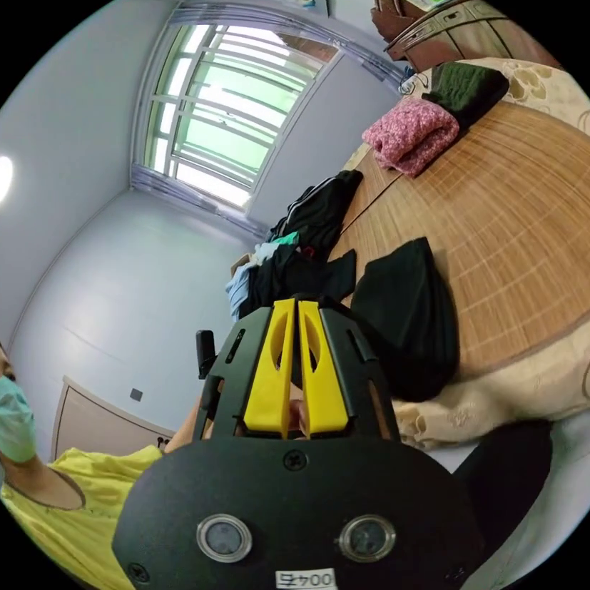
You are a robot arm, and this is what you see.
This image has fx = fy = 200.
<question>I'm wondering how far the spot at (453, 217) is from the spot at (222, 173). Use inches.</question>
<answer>About 107.5 inches.</answer>
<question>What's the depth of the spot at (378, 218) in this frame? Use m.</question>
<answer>Depth: 0.627 metres.</answer>
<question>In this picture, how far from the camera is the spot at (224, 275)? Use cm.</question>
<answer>It's 242.5 centimetres away.</answer>
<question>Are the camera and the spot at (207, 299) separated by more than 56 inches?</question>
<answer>Yes.</answer>
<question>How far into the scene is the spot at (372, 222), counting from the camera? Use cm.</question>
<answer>I'd estimate 65.3 centimetres.</answer>
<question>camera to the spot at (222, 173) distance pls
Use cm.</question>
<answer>226.3 centimetres, roughly.</answer>
